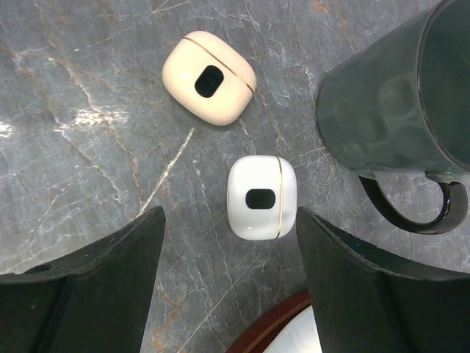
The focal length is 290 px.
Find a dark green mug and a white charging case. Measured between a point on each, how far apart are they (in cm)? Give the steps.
Dark green mug: at (396, 96), depth: about 13.7 cm
White charging case: at (262, 197), depth: about 17.2 cm
Offset in the image plane: about 7.9 cm
Depth offset = 17.2 - 13.7 = 3.5 cm
Straight-line distance = sqrt(offset in the image plane^2 + depth offset^2) = sqrt(7.9^2 + 3.5^2) = 8.6 cm
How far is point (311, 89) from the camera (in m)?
0.21
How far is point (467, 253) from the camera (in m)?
0.26
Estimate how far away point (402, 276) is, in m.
0.06
